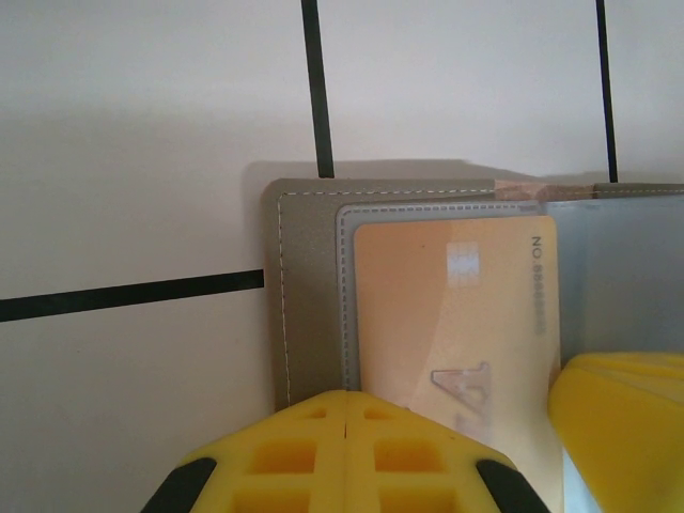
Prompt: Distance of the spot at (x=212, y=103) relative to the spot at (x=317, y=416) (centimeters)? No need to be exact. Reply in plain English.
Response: Somewhere around 7 cm.

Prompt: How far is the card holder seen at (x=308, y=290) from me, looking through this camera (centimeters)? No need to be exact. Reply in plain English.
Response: The card holder seen at (x=308, y=290) sits about 9 cm away.

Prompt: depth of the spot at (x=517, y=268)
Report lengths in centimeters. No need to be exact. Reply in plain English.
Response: 10 cm, roughly.

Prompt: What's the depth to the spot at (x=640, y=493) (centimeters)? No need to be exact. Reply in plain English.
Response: Close to 8 cm.

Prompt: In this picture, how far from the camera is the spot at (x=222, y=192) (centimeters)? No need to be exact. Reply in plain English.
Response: Depth: 9 cm.

